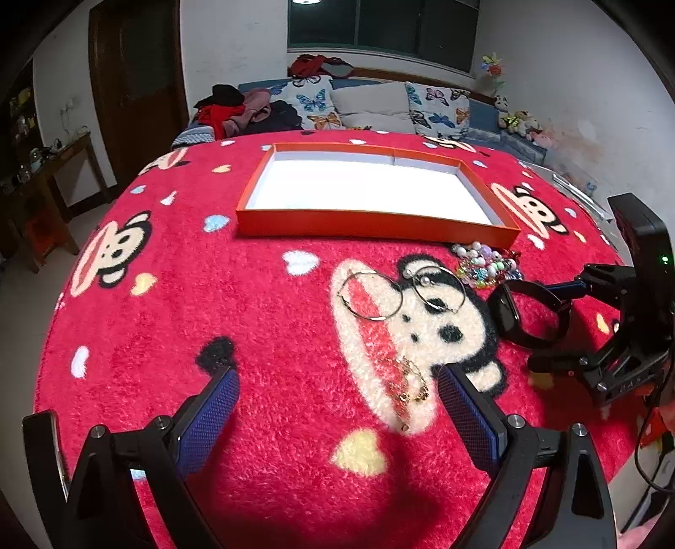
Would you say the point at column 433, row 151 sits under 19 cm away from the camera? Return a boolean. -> false
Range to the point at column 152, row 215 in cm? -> 27.1 cm
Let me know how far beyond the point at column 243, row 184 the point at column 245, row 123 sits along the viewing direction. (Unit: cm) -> 85.3 cm
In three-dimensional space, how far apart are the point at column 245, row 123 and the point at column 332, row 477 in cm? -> 157.5 cm
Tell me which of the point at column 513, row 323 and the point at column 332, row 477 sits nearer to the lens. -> the point at column 332, row 477
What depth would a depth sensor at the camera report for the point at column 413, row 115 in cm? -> 151.2 cm
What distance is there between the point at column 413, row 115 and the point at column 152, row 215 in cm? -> 189.4 cm
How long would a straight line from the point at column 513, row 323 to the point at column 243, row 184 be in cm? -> 34.5 cm
